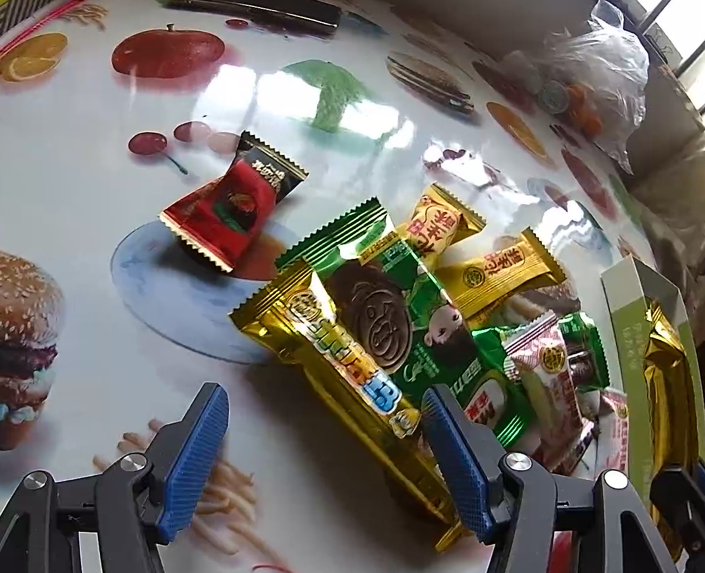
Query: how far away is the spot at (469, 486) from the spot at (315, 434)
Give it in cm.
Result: 6.9 cm
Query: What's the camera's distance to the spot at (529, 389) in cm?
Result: 14.4 cm
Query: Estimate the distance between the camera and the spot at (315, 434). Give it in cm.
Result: 12.7 cm
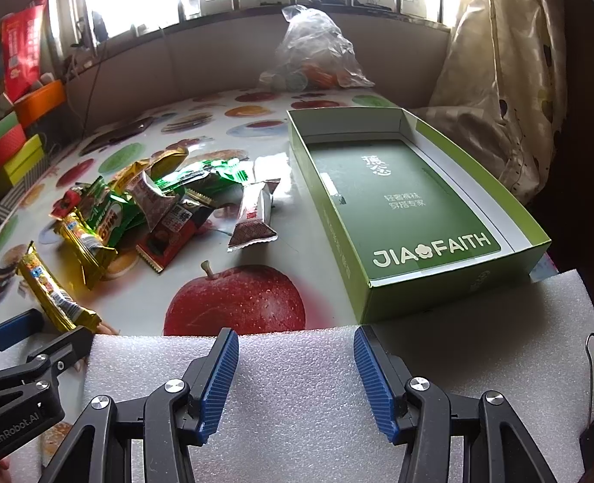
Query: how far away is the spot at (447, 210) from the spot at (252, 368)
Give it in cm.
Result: 18.6 cm
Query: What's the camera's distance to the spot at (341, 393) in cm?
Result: 10.2 cm
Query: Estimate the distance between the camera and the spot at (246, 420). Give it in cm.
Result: 9.5 cm
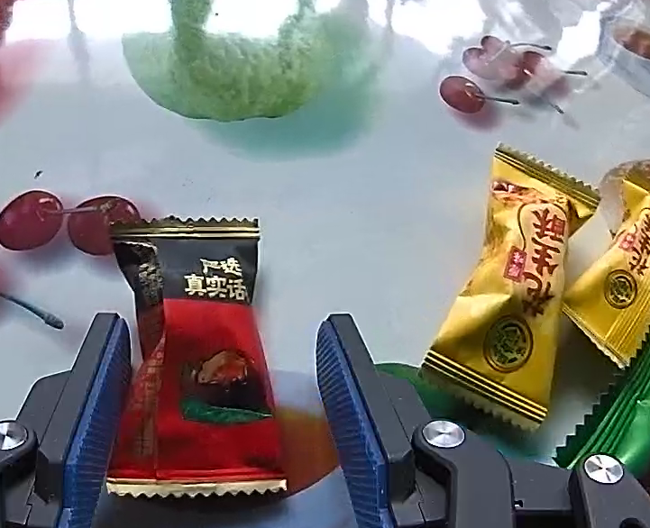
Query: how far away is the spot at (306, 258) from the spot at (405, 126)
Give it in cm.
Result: 6.1 cm
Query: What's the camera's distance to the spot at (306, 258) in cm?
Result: 14.7 cm
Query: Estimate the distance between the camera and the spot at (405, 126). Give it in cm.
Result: 17.7 cm
